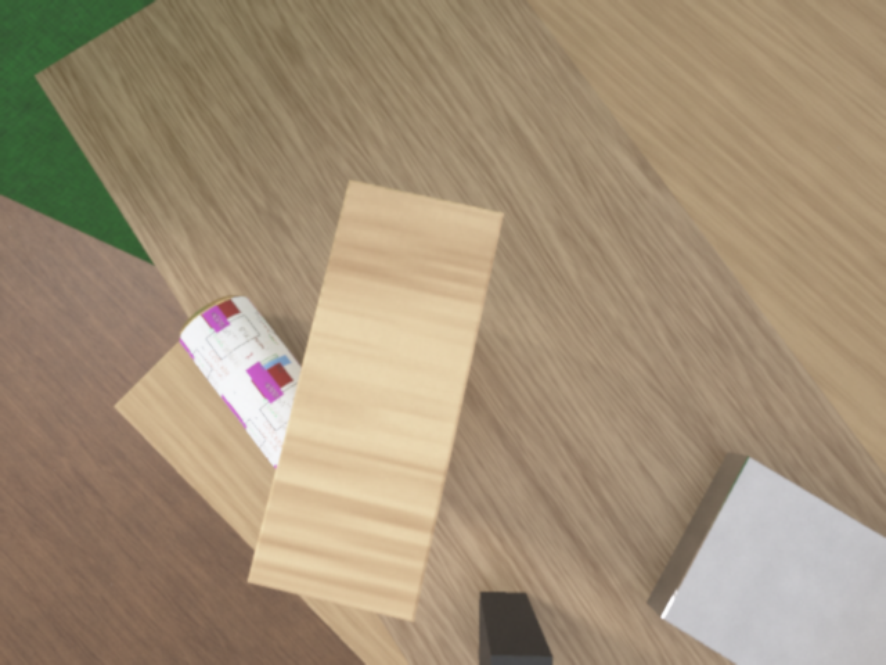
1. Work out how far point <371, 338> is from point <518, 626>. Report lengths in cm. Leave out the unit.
25.2
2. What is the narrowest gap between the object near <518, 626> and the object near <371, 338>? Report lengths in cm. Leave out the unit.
7.9
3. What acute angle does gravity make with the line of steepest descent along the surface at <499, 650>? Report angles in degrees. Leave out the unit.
2
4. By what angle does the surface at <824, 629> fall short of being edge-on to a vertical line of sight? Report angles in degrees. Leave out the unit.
90
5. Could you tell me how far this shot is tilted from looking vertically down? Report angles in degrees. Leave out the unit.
7
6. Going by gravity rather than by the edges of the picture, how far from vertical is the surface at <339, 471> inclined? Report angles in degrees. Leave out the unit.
90
